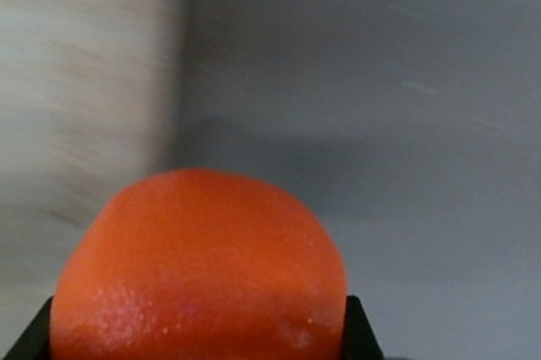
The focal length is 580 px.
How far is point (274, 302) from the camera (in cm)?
12.1
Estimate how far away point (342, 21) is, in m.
0.185
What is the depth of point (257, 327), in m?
0.118
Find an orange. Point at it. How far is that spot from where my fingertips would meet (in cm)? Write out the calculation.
Where the fingertips would meet: pixel (203, 319), depth ≈ 16.4 cm
Orange: pixel (199, 302), depth ≈ 11.9 cm
Forward = object depth − fingertip depth = 11.9 − 16.4 = -4.5 cm
Right of the fingertips ≈ 0.2 cm
Down from the fingertips ≈ -2.1 cm
Straight-line distance = √(forward² + right² + down²) = √((-4.5)² + 0.2² + (-2.1)²) = 5.0 cm
